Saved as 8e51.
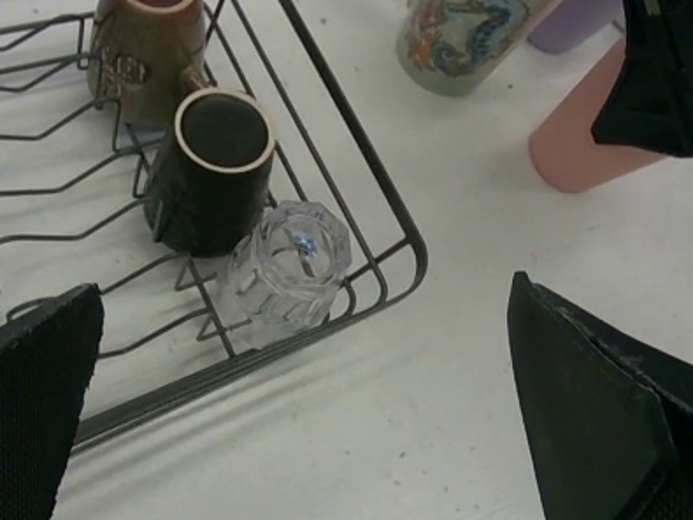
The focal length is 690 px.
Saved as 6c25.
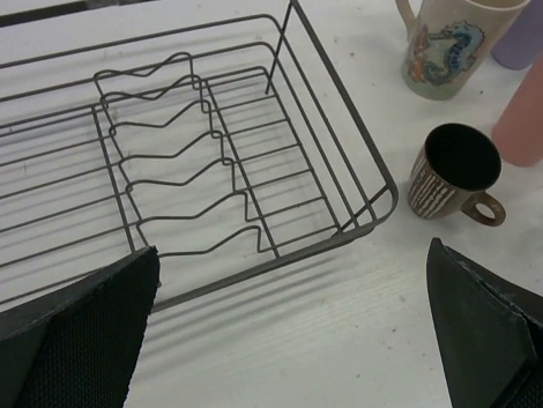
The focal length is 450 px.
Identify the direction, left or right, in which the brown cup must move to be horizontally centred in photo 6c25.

left

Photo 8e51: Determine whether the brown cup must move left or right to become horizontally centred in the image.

right

